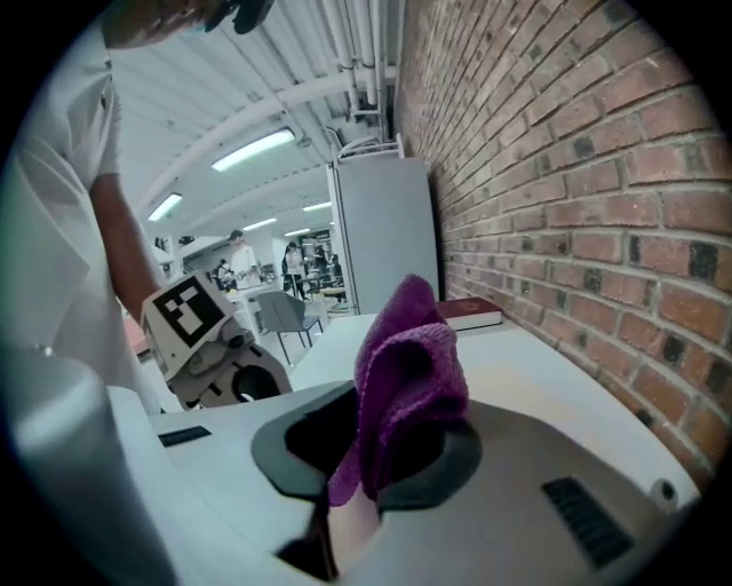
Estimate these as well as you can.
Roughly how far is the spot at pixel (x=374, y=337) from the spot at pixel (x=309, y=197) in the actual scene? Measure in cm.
Roughly 470.3 cm
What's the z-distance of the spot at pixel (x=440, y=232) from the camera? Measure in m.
Roughly 1.025 m
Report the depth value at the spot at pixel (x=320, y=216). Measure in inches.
Roughly 157.3 in
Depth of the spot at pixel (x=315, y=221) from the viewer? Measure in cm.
Roughly 402.6 cm
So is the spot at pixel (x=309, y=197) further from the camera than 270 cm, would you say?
Yes
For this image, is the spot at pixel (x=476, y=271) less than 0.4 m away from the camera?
No
